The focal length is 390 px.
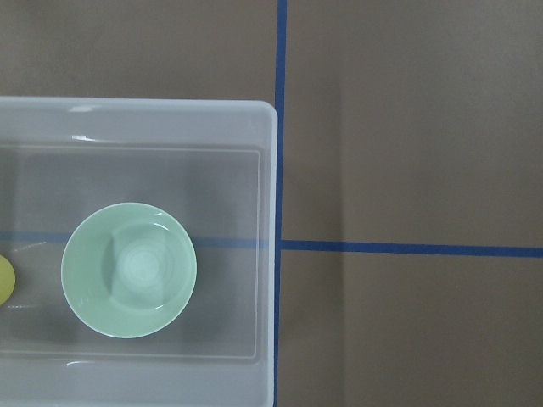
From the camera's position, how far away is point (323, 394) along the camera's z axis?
1.254ft

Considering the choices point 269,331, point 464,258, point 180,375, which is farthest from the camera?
point 464,258

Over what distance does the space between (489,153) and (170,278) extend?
35.0 cm

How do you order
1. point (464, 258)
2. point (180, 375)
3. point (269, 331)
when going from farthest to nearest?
point (464, 258), point (180, 375), point (269, 331)

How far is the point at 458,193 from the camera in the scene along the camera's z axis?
403 mm

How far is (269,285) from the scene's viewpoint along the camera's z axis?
30.0 centimetres

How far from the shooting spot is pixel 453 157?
40.7 centimetres

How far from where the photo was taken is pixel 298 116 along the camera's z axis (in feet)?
1.349

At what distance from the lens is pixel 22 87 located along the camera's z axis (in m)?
0.414

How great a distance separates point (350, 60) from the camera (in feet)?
1.371

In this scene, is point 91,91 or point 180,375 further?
point 91,91

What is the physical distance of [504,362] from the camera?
1.267 ft

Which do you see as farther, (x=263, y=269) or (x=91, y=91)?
(x=91, y=91)

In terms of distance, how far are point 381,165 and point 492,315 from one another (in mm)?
185

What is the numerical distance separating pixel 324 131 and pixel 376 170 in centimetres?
6.7

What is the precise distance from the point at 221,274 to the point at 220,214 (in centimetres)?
6.0

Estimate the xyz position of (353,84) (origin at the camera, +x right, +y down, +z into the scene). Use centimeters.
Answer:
(8.6, -12.8, 41.5)

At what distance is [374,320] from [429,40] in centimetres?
29.9

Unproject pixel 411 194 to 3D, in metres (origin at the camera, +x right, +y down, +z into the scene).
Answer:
(0.142, -0.012, 0.403)

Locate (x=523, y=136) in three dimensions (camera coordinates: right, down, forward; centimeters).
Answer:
(26.2, -7.2, 41.0)

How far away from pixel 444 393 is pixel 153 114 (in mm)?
375

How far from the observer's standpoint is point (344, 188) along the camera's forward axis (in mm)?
403

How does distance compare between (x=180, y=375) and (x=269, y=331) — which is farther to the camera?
(x=180, y=375)
